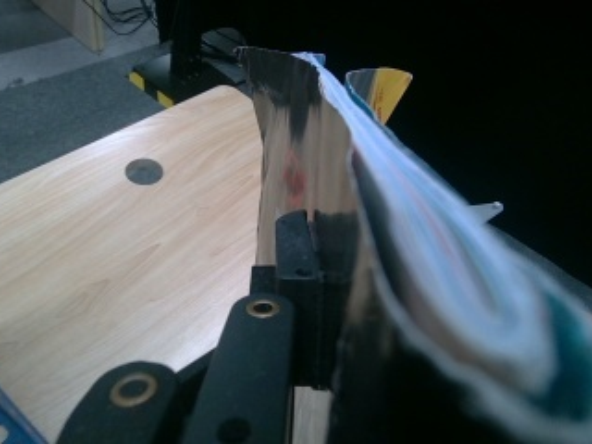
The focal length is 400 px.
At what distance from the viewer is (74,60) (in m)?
1.525

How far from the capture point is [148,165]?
54.1 centimetres

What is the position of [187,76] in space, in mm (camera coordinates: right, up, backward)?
(-439, 588, -1593)

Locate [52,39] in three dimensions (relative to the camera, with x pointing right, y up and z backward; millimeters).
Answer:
(-992, 744, -1566)

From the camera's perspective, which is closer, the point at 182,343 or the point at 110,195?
the point at 182,343

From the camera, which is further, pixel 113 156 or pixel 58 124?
pixel 58 124

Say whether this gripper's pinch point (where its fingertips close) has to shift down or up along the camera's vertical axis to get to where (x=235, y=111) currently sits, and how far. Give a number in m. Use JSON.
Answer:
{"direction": "up", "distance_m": 0.190}

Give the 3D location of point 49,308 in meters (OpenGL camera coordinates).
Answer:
(-0.250, -0.087, -0.390)

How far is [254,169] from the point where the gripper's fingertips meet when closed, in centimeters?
49.3

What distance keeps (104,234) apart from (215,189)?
15.7cm

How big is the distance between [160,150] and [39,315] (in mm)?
272

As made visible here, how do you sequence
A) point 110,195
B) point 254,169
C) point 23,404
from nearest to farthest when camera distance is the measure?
point 23,404 < point 110,195 < point 254,169

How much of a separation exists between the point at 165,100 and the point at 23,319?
4.181 ft

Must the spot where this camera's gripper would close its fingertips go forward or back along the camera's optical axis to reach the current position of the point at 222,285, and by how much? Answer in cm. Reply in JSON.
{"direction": "forward", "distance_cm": 34.8}

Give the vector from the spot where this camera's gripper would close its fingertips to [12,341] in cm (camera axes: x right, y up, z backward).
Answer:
(-27.3, -10.7, -24.9)

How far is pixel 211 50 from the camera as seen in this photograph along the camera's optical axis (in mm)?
1790

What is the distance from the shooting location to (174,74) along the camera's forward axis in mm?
1577

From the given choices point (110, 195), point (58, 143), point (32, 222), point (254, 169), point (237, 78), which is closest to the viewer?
point (32, 222)

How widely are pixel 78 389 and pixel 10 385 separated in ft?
0.190

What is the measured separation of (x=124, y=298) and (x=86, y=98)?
126.5 centimetres

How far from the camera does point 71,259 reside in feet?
1.399

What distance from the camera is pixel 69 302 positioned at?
39.9cm

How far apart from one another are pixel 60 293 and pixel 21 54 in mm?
1510

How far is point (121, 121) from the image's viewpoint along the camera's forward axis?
1.389 meters

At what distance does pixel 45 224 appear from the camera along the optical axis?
1.452 ft

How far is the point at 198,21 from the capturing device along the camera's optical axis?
148.3 cm

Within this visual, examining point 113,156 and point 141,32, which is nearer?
point 113,156
